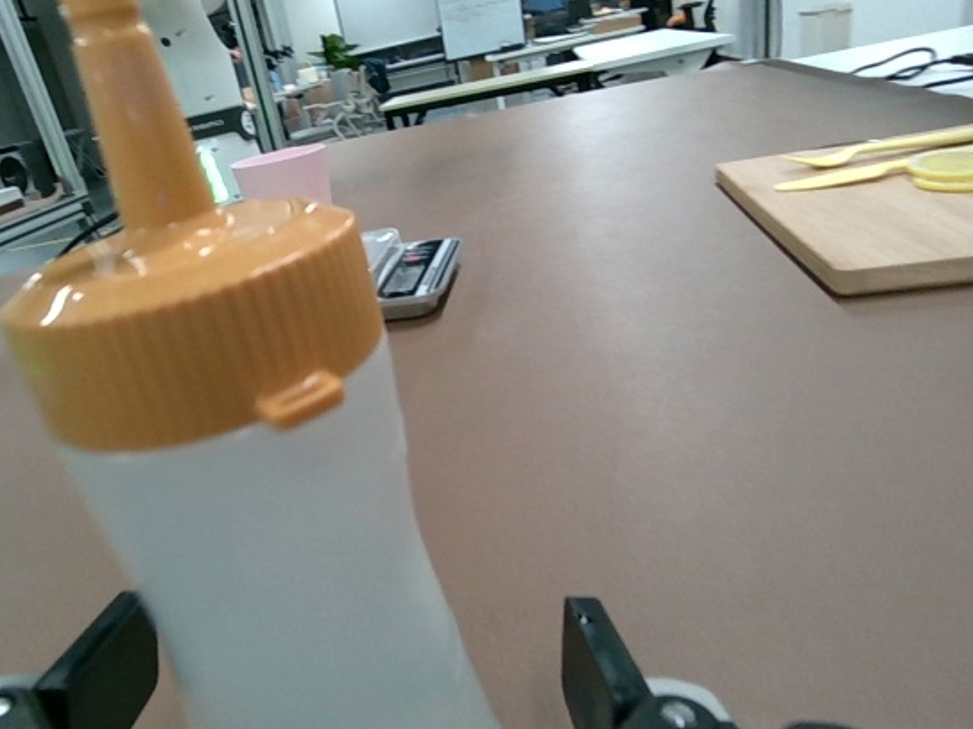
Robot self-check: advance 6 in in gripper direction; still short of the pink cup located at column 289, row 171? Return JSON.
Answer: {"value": true}
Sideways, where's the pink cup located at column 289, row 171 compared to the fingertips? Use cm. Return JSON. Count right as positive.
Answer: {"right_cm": -7.6}
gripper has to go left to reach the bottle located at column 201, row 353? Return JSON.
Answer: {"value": true}
